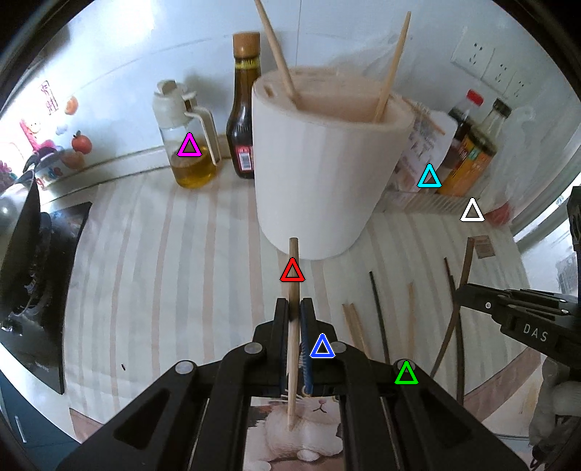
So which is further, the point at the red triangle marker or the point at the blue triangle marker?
The point at the red triangle marker

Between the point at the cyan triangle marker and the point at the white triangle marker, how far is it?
0.197 m

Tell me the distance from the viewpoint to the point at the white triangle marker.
0.344 m

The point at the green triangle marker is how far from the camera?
0.060 m

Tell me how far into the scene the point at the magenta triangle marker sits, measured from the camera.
0.276 m

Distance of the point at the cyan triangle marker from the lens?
0.261 m

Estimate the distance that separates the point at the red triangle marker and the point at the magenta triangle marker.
0.267 m

